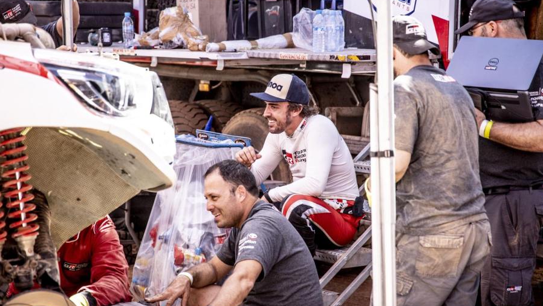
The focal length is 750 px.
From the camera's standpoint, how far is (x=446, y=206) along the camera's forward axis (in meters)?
3.47

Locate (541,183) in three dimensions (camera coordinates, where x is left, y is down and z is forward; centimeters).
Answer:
(-150, 17, 419)

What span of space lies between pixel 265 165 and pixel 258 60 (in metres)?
1.96

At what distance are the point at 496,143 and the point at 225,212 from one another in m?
1.54

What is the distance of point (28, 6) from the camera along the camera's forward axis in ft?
18.5

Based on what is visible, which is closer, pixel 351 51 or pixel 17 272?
pixel 17 272

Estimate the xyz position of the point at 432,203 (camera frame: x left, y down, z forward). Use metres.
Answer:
(-0.74, 0.23, 3.47)

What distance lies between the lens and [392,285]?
2.92 m

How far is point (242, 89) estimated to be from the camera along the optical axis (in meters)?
8.98

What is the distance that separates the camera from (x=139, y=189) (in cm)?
305

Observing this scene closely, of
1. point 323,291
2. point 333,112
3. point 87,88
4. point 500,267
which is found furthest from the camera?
point 333,112

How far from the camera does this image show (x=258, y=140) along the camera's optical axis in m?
7.50

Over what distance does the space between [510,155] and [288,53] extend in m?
3.14

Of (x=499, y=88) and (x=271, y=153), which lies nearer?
(x=499, y=88)

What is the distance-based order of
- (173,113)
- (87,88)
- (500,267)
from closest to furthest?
(87,88) → (500,267) → (173,113)

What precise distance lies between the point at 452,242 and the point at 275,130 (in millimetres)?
2166

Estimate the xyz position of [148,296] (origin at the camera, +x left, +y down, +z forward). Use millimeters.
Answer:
(815, 945, 4967)

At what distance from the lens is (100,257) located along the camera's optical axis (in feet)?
12.8

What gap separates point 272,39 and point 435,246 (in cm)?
473

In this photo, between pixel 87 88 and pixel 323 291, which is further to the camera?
pixel 323 291

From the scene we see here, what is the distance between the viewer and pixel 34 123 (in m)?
2.34

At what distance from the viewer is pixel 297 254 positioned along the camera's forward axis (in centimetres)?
368

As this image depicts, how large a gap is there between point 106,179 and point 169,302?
32.4 inches
